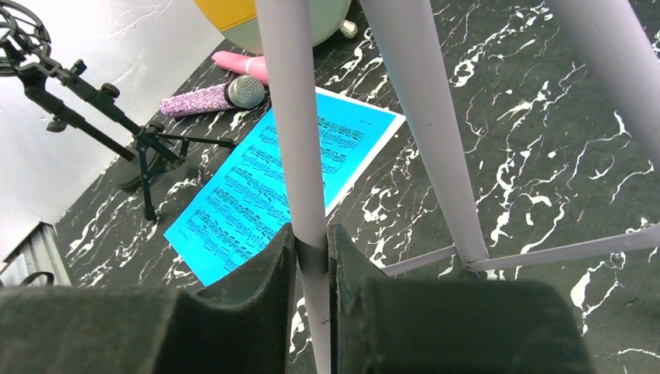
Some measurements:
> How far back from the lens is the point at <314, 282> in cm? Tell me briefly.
Somewhere near 13.5 cm.
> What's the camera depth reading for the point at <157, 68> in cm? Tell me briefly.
I'd estimate 70.1 cm.
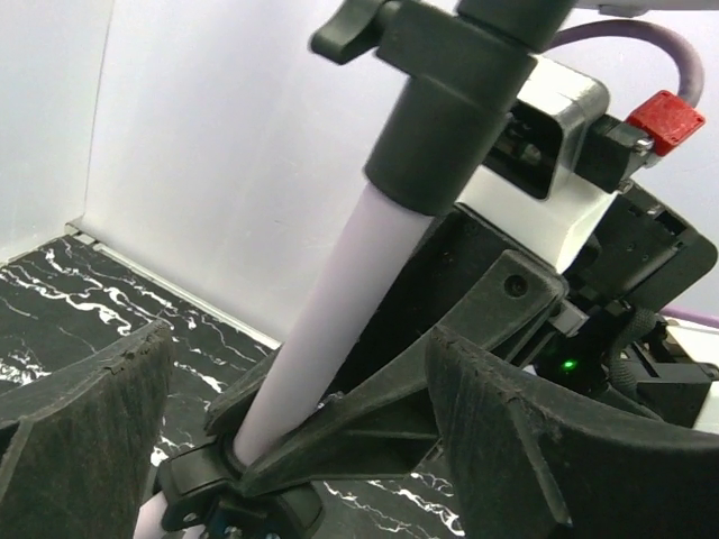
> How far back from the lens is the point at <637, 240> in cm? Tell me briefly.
Somewhere near 23.6 cm.
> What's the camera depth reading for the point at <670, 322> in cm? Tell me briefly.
I'd estimate 29.9 cm.
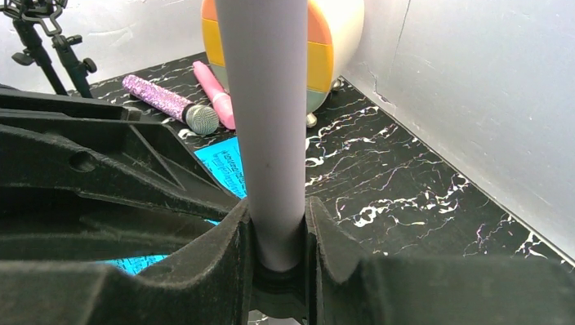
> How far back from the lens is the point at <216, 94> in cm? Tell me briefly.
Somewhere near 65.1 cm.
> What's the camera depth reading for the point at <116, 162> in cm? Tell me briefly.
I'd estimate 15.0 cm.
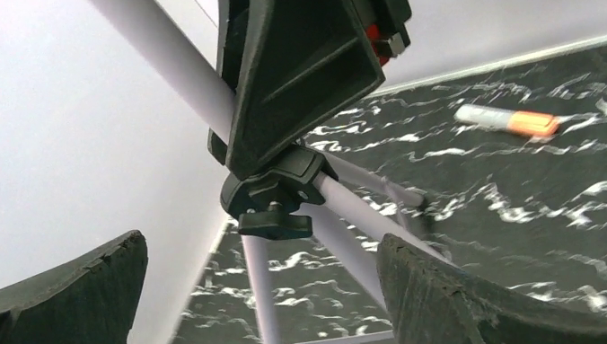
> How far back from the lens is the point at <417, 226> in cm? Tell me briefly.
Somewhere near 47.0 cm.
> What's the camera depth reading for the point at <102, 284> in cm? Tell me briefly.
I'd estimate 10.0 cm.
